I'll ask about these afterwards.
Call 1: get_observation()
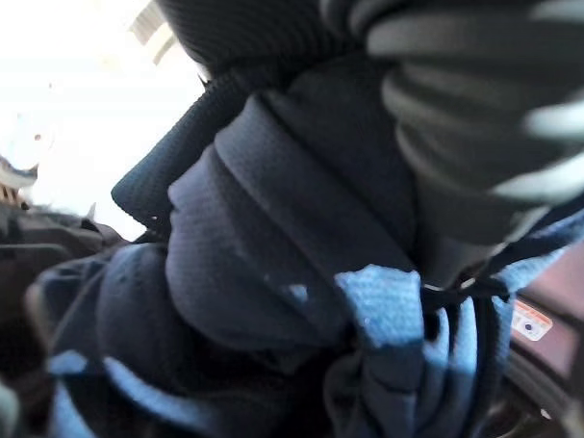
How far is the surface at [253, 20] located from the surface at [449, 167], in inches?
About 2.3 inches.

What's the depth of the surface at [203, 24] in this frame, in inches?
About 2.9 inches.

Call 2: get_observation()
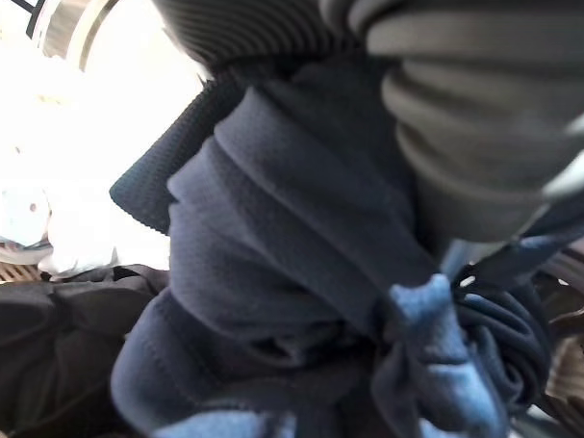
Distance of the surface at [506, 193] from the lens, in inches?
About 2.5 inches.

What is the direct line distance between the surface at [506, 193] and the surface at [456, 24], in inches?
About 1.4 inches.

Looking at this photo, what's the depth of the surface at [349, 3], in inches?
About 2.2 inches.

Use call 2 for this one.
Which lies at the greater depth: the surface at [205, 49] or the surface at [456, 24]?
The surface at [205, 49].

